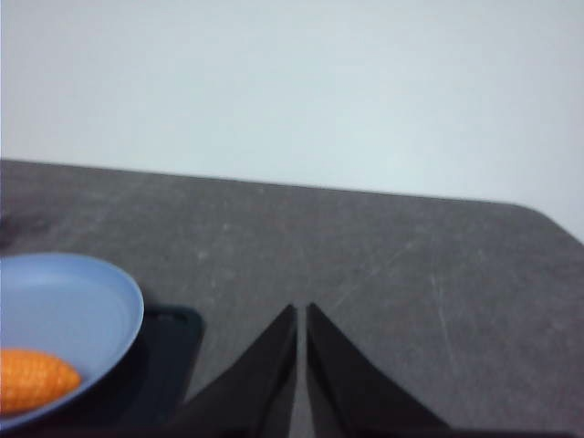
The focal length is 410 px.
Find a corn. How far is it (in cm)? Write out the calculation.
Position in the image: (35, 378)
Endpoints: (40, 351), (40, 405)
Size in pixels = 405 − 351 = 54 px
Physical size ≈ 3.4 cm
Depth = focal length × physical size / size in pixels = 410 × 3.4 / 54 = 25.8 cm
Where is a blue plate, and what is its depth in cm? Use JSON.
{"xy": [69, 306], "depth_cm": 37.5}
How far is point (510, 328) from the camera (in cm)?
42.3
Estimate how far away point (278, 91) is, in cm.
66.0
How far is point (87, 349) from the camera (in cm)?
33.0
